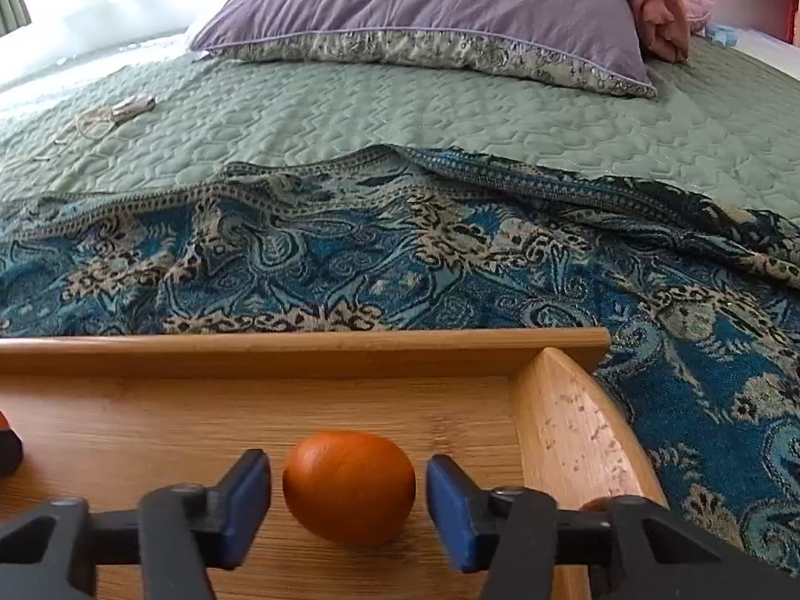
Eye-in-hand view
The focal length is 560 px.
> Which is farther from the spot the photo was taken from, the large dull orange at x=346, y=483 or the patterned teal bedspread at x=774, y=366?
patterned teal bedspread
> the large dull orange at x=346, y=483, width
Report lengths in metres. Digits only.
0.035
